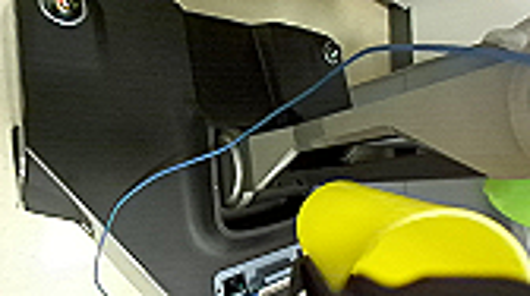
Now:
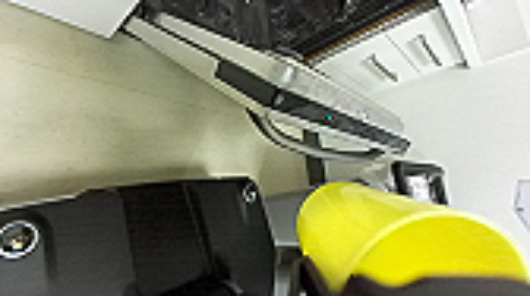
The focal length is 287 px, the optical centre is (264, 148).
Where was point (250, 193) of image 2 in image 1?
[330, 51]
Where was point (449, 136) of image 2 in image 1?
out of view
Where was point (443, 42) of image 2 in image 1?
out of view
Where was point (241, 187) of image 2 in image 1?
[319, 43]
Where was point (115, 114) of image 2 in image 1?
out of view
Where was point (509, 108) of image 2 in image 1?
out of view
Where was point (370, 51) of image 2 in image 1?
out of view
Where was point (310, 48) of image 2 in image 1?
out of view
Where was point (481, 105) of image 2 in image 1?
out of view
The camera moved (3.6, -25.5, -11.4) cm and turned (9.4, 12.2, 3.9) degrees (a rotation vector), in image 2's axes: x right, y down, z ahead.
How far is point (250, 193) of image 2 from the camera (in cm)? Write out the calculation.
Match in image 1: (330, 51)
Lens distortion: small
Corrected for the turn = (330, 51) rotated by (-9.4, -12.2, -3.9) degrees = (262, 101)
Parallax in y = 101 - 193 = -92 px
Pixels from centre = 101 - 148 = -47 px
Depth = (focal length * move down - pixels from centre * move ahead) / parallax = (287 * (-25.5) - (-47) * (-11.4)) / (-92) = (-7318.5 - 535.8) / (-92) = -7854.3 / (-92) = 85.4 cm
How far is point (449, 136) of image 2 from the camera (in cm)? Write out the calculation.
Match in image 1: out of view, so can't triangulate
Estimated depth ~ 115.8 cm
